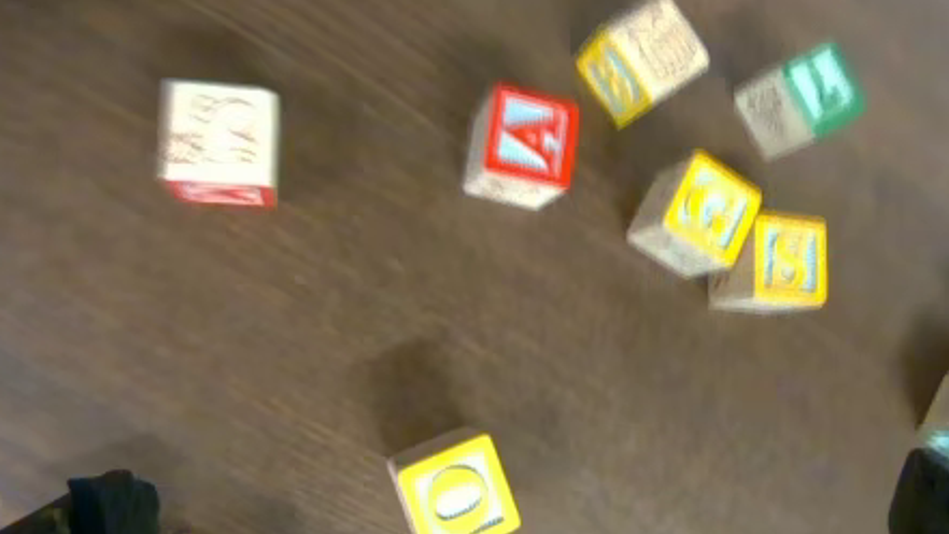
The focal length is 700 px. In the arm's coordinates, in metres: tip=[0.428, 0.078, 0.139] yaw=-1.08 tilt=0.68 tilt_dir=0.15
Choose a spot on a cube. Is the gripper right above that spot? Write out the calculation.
Cube: at (642, 57)
Where the gripper would land: (384, 435)
Gap right in the picture ~ 0.083 m
Gap up in the picture ~ 0.132 m
Picture right, in the arm's axes = (cos(yaw), sin(yaw)) = (cos(-1.08), sin(-1.08)) = (0.471, -0.882)
Picture up, in the arm's axes = (-sin(yaw), cos(yaw)) = (0.882, 0.471)
Move = gap right * picture right + gap up * picture up = 0.083 * (0.471, -0.882) + 0.132 * (0.882, 0.471) = (0.156, -0.011) m
Target = tip + move = (0.428, 0.078) + (0.156, -0.011) = (0.584, 0.067) m
Distance to move = sqrt(0.156**2 + (-0.011)**2) = 0.156 m
Lined up (within 0.02 m)? 0.156 >= 0.02, so no
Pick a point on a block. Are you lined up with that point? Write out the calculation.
Block: at (222, 119)
Where the gripper would land: (384, 435)
Gap right in the picture ~ -0.055 m
Gap up in the picture ~ 0.094 m
Picture right, in the arm's axes = (cos(yaw), sin(yaw)) = (cos(-1.08), sin(-1.08)) = (0.471, -0.882)
Picture up, in the arm's axes = (-sin(yaw), cos(yaw)) = (0.882, 0.471)
Move = gap right * picture right + gap up * picture up = -0.055 * (0.471, -0.882) + 0.094 * (0.882, 0.471) = (0.057, 0.093) m
Target = tip + move = (0.428, 0.078) + (0.057, 0.093) = (0.485, 0.171) m
Distance to move = sqrt(0.057**2 + 0.093**2) = 0.109 m
Lined up (within 0.02 m)? 0.109 >= 0.02, so no
